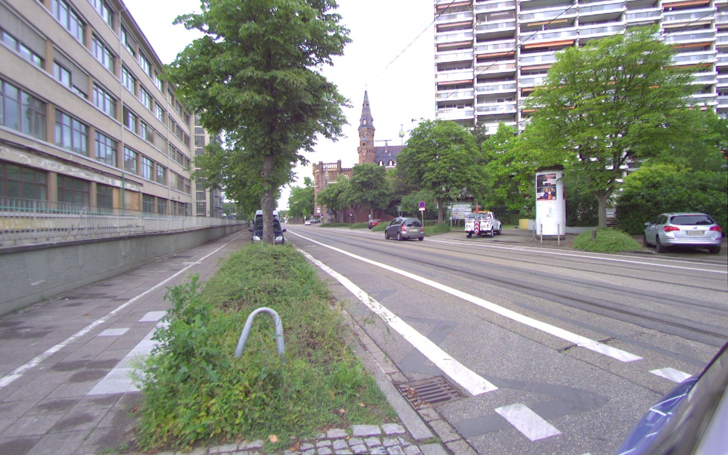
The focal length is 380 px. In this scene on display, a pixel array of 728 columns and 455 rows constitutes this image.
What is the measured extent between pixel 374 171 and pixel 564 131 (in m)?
41.1

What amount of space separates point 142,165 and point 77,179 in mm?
20009

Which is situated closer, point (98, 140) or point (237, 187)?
point (237, 187)

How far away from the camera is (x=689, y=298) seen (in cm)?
616

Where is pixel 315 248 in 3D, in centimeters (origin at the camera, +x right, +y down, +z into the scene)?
(-231, 129, 1989)

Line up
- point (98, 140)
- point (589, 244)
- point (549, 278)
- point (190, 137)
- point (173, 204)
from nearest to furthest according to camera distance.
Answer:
point (549, 278) → point (589, 244) → point (98, 140) → point (173, 204) → point (190, 137)

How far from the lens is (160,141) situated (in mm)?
50082

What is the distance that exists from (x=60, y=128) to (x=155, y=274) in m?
22.4

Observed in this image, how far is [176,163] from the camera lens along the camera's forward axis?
58.6 metres

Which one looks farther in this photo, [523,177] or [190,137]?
[190,137]

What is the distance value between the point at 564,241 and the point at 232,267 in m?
18.3

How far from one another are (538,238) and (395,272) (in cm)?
1550

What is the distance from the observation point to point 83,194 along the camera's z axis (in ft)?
95.7

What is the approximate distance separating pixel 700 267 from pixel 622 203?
14.3 meters

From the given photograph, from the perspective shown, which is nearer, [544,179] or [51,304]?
[51,304]

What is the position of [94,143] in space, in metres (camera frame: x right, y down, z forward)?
(-20.97, -6.05, 29.84)

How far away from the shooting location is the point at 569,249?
53.5 ft

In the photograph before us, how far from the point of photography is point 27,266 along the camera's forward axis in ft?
20.0

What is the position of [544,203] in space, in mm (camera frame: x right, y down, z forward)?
(10669, -1095, 21679)

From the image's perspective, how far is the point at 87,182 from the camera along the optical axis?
29137 mm

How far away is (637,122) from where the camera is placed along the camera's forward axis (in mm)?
15504

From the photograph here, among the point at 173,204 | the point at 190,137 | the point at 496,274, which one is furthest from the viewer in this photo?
the point at 190,137

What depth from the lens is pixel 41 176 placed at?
76.8 feet
